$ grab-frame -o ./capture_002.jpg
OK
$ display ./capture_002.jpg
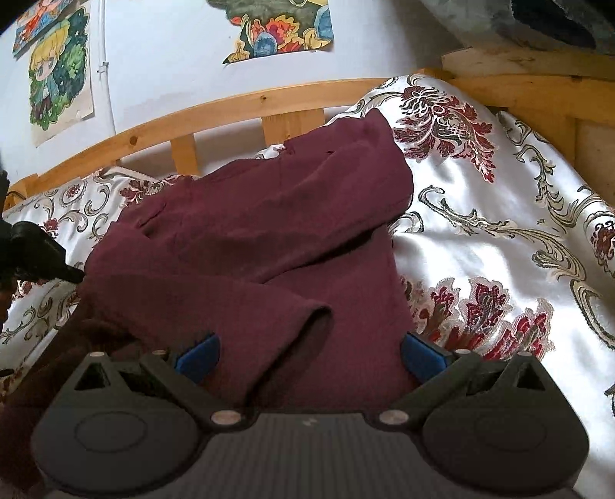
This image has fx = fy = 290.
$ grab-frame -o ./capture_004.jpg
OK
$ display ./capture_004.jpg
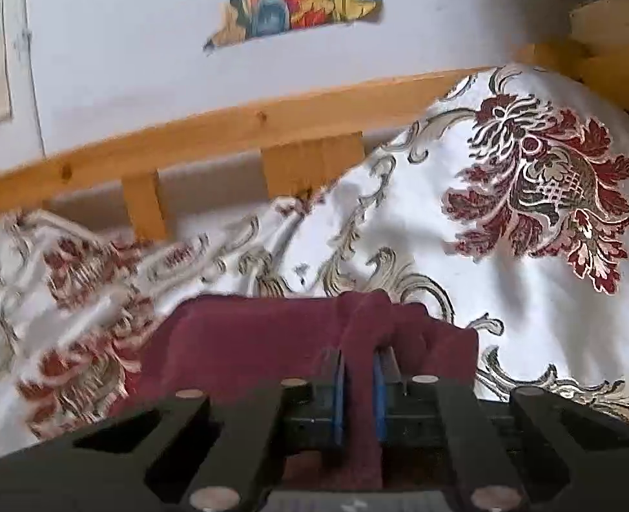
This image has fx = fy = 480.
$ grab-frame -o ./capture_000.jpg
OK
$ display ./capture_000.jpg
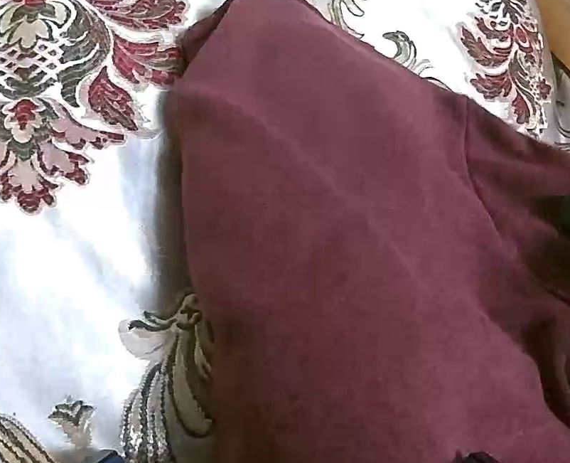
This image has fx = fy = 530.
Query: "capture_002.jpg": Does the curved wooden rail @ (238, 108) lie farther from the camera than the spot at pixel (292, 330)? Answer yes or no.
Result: Yes
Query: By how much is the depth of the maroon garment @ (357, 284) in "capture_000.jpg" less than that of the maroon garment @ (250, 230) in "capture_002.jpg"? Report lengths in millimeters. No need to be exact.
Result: 109 mm
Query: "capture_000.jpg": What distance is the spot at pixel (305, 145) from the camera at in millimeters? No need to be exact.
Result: 206 mm
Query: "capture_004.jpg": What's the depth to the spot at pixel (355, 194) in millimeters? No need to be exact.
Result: 427 mm
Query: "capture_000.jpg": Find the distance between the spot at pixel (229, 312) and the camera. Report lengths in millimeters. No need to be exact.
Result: 163 mm
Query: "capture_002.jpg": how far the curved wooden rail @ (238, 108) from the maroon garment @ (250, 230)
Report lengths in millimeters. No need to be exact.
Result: 335 mm
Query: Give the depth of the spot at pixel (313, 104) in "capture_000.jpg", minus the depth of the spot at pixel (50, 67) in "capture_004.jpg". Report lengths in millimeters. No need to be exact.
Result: -395 mm
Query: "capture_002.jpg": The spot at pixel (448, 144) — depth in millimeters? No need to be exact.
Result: 268 mm
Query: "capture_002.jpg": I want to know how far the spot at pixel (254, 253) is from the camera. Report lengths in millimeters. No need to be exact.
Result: 259 mm
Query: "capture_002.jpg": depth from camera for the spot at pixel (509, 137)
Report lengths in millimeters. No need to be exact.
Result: 290 mm
